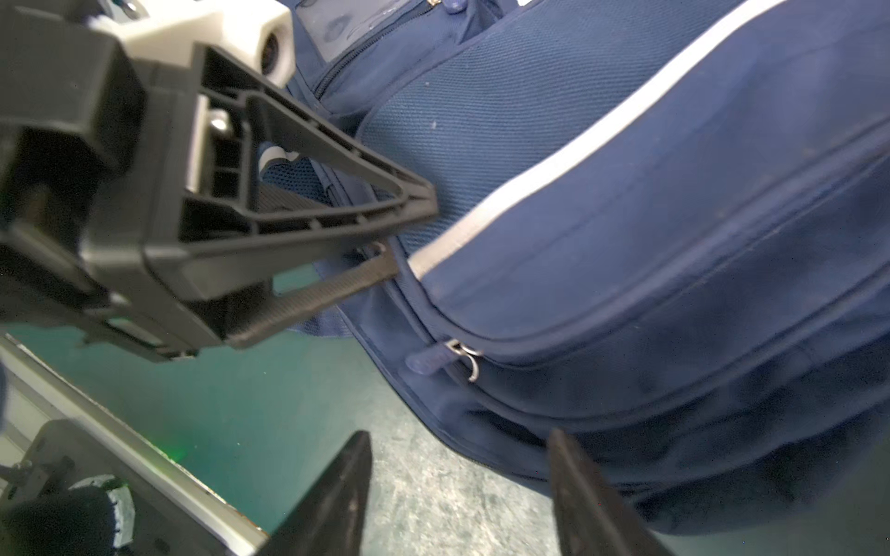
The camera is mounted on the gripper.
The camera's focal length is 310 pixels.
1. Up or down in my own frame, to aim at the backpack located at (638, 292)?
up
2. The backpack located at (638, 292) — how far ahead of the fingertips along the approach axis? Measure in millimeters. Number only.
35
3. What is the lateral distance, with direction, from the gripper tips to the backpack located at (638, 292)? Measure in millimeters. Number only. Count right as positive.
68
